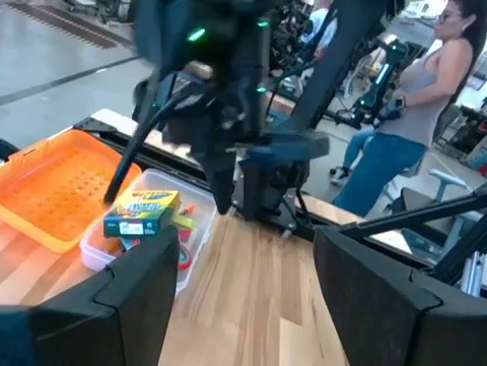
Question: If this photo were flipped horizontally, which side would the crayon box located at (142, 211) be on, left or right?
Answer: Right.

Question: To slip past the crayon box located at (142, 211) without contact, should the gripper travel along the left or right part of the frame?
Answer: Right.

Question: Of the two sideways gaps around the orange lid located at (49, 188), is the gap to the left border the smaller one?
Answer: Yes.

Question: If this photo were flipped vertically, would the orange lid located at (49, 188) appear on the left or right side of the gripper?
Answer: Left.

